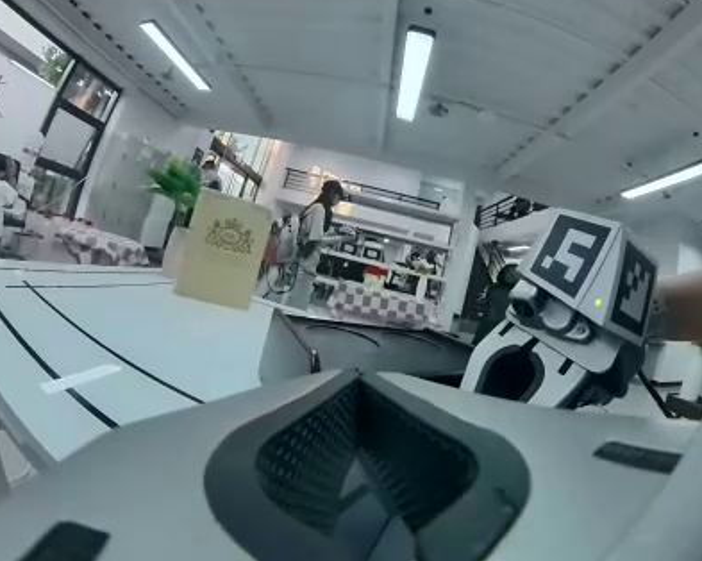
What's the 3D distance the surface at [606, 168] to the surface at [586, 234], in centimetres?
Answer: Roughly 432.3 cm
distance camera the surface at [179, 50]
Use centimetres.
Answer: Roughly 191.2 cm
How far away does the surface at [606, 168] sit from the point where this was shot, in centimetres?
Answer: Roughly 256.7 cm
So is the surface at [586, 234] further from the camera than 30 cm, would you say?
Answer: No
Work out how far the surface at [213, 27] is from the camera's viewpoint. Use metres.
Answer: Roughly 1.912 m
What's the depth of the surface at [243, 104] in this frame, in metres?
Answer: Roughly 3.301 m
